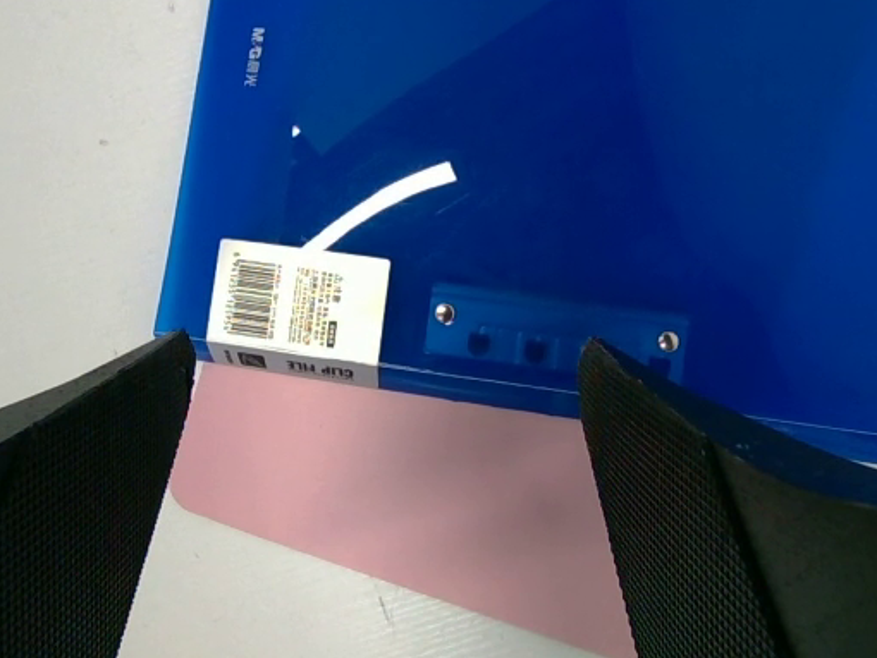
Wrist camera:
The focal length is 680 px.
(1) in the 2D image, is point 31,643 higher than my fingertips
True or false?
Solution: false
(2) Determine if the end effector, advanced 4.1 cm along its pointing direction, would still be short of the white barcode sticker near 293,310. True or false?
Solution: true
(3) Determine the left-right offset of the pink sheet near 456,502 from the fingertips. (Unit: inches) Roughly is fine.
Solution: right by 1 in
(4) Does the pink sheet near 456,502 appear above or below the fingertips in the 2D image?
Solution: below
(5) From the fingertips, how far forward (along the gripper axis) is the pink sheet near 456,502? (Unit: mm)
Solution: approx. 20 mm
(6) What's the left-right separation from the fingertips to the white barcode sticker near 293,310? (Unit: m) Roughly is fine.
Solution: left by 0.04 m
